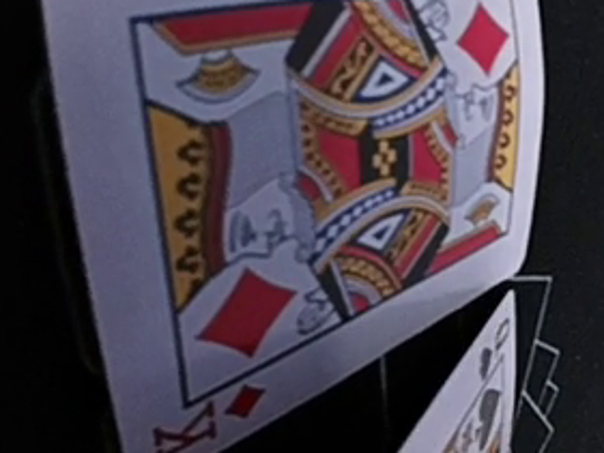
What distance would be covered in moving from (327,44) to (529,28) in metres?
0.049

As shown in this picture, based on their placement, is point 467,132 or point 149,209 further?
point 467,132

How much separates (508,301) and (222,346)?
0.220 ft

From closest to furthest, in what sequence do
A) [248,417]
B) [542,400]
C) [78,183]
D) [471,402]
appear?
[78,183] → [248,417] → [471,402] → [542,400]

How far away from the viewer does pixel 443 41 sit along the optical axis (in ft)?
0.335

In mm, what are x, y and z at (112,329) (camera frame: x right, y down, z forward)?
(-20, 11, 74)

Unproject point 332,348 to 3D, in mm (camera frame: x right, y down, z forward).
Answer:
(4, 17, 98)

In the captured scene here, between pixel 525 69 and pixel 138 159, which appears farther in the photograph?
pixel 525 69

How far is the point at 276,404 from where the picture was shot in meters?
0.094

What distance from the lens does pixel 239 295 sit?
84 mm

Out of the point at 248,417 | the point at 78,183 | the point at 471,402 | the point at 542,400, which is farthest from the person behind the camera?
the point at 542,400

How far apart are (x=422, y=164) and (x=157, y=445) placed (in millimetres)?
53

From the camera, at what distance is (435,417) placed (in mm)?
103

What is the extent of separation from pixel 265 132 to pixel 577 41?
0.268ft

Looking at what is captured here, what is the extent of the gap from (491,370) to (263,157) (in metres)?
0.067

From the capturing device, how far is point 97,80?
67 mm

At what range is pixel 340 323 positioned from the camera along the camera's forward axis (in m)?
0.098

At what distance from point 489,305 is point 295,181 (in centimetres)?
5.6

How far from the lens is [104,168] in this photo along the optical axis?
6.9 cm

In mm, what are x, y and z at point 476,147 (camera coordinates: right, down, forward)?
(27, -13, 112)

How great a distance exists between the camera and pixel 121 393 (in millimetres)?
76

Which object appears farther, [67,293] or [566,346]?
[566,346]

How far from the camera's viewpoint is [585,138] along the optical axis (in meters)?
0.144
